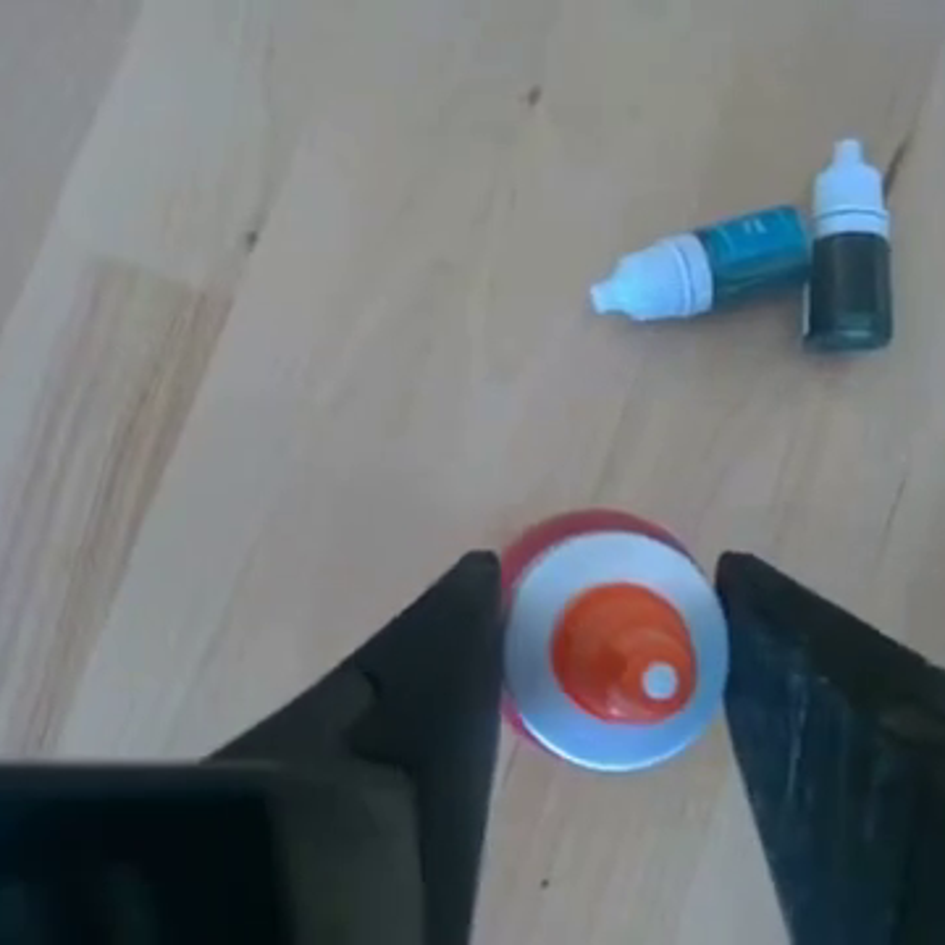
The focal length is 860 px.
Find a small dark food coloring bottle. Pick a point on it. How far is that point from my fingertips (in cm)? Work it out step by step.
Where the fingertips would meet: at (603, 615), depth ≈ 10.9 cm
Small dark food coloring bottle: at (846, 326), depth ≈ 18.5 cm
Ahead = object depth - fingertip depth = 18.5 - 10.9 = 7.6 cm
Right of the fingertips ≈ 6.0 cm
Down from the fingertips ≈ -4.9 cm
Distance = sqrt(ahead^2 + right^2 + down^2) = sqrt(7.6^2 + 6.0^2 + (-4.9)^2) = 10.9 cm
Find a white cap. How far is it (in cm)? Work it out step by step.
Pixel: (851, 211)
Edges: (815, 189), (880, 189)
Span in the image = 880 - 815 = 65 px
True span ≈ 1.4 cm
Depth = focal length * true span / span in the image = 860 * 1.4 / 65 = 18.5 cm
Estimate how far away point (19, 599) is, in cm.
18.6
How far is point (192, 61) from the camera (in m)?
0.203
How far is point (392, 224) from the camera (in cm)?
20.0
